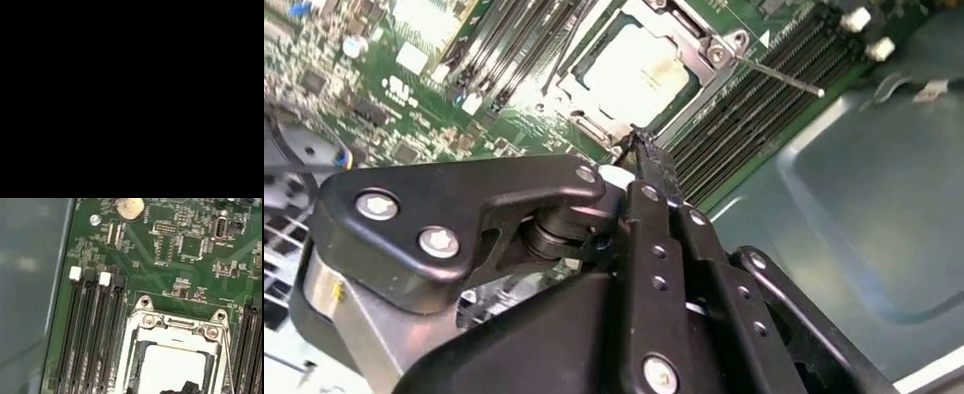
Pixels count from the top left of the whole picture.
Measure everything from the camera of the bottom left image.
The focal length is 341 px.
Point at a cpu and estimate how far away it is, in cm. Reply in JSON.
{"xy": [168, 368], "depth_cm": 23.9}
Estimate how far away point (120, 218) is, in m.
0.249
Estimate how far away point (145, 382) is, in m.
0.239
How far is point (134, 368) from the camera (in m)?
0.245
